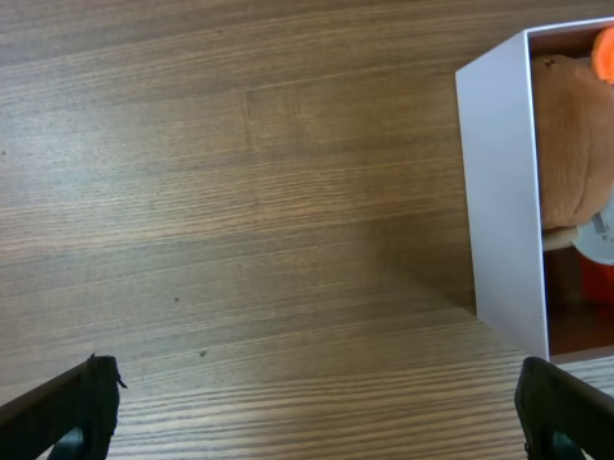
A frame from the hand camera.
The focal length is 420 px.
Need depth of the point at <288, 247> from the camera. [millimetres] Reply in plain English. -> Roughly 313 mm from the viewpoint.
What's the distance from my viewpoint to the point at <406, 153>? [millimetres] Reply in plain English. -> Estimated at 307 mm.
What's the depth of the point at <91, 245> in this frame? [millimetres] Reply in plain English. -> It's 308 mm away.
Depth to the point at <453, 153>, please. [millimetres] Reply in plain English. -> Roughly 308 mm.
